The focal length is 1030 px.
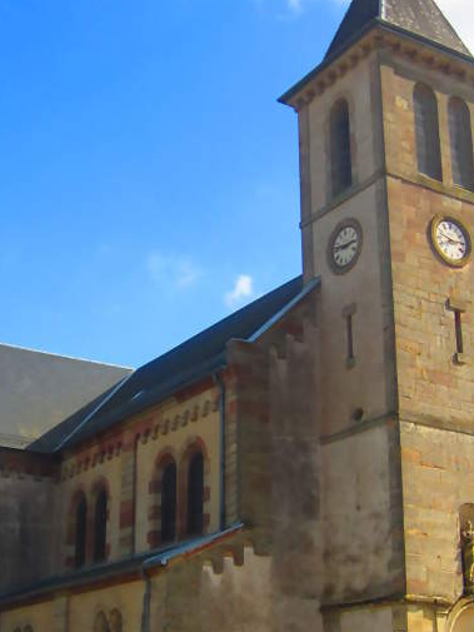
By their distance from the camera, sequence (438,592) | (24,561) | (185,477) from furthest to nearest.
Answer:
1. (24,561)
2. (185,477)
3. (438,592)

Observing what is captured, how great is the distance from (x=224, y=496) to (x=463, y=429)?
6359mm

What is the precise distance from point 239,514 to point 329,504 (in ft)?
8.94

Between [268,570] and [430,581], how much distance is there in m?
3.96

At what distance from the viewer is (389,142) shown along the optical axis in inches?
1140

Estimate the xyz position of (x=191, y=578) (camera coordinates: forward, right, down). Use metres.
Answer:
(23.57, -1.05, 6.11)

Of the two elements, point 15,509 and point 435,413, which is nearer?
point 435,413

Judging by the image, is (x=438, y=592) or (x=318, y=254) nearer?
(x=438, y=592)

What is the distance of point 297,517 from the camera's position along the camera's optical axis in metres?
26.2

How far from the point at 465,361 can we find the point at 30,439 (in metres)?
16.5

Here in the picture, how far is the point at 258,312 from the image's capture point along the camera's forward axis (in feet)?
108

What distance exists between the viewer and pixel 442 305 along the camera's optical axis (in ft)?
90.8

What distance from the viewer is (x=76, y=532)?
34324 mm

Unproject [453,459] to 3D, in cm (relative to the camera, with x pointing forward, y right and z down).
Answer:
(2574, 544, 362)

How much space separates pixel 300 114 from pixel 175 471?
1205 centimetres

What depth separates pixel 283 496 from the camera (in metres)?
26.2

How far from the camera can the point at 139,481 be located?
3090cm

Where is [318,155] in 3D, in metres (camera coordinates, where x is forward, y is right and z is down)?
(31.57, 2.47, -4.85)

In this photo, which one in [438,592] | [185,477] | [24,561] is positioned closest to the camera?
[438,592]

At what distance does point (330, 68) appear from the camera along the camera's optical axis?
103 feet

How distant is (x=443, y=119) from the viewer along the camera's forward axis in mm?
30605

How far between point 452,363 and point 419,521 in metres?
4.72

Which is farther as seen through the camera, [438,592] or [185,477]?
[185,477]
